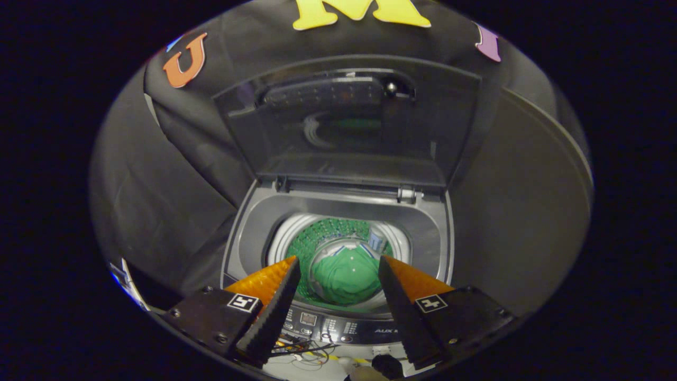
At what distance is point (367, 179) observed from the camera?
281mm

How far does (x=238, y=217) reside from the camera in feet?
0.939

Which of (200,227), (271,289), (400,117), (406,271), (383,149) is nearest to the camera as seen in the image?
(271,289)

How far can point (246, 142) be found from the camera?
0.242 metres

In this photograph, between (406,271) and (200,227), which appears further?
(200,227)

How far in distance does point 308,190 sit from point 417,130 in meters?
0.223

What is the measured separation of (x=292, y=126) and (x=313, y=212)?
0.211 m

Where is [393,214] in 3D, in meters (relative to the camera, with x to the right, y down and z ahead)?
(0.093, 0.036, 0.308)

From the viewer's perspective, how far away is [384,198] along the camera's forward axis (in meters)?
0.298

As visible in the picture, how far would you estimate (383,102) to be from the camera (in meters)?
0.160

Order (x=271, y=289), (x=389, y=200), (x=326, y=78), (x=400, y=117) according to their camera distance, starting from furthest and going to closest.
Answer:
1. (x=389, y=200)
2. (x=400, y=117)
3. (x=326, y=78)
4. (x=271, y=289)

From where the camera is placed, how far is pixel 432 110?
15.5 centimetres

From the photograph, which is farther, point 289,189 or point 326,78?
point 289,189

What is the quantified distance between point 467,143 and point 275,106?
25.3cm

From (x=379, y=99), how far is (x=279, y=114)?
12.5 centimetres

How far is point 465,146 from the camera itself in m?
0.182

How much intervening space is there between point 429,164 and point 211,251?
1152mm

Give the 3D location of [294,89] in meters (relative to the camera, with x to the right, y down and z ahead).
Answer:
(-0.055, -0.141, 0.154)

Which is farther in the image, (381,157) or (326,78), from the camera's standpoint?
(381,157)

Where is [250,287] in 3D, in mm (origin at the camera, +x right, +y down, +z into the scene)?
(-60, 67, 86)

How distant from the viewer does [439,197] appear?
266 millimetres

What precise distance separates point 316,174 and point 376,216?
0.148 m

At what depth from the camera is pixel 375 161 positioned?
0.245 meters
